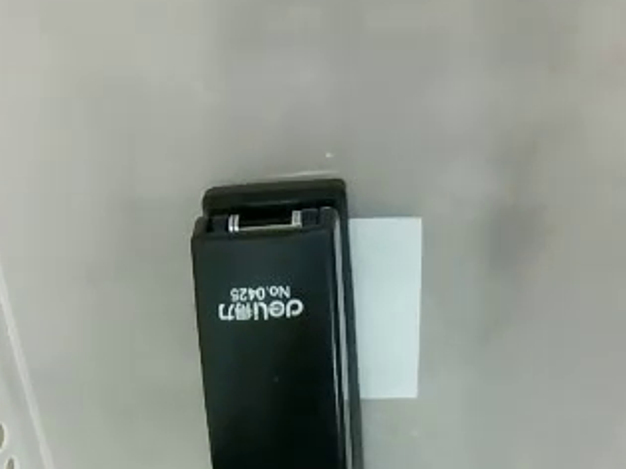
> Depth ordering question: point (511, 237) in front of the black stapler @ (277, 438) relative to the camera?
no
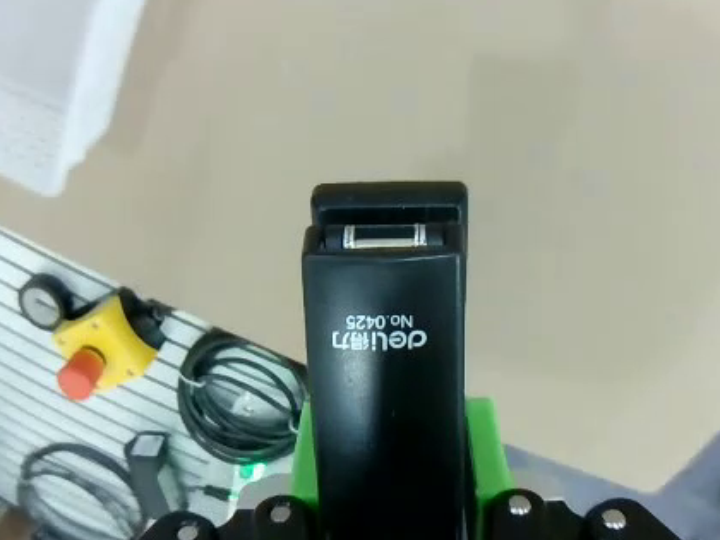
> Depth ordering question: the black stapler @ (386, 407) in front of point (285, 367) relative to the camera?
yes
